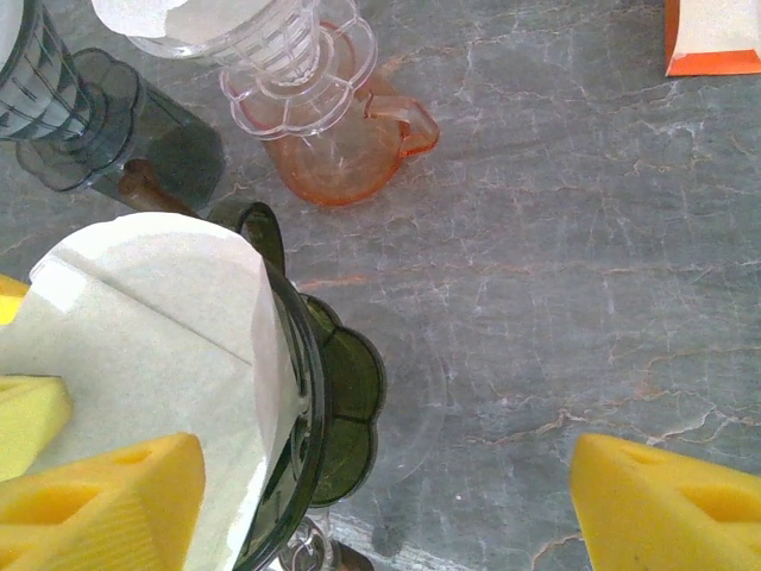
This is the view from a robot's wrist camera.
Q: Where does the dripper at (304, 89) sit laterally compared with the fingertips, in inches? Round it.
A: 2 in left.
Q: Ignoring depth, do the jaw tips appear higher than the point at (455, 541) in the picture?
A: Yes.
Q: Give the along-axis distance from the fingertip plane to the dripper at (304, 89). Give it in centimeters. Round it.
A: 21 cm.
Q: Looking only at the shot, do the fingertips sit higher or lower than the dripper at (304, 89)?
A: Lower.
